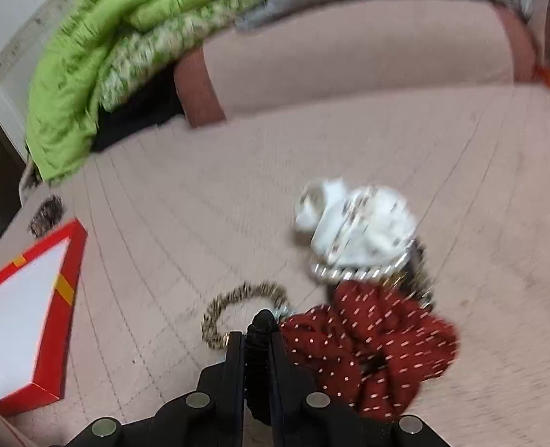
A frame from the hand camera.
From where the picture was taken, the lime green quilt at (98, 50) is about 56.3 centimeters away.
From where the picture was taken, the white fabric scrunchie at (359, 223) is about 19.0 centimeters away.
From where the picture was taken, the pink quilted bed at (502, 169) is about 25.1 centimeters away.
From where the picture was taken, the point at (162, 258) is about 28.6 centimeters away.
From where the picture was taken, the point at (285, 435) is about 6.3 centimeters away.
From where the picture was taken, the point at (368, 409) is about 11.6 centimeters away.
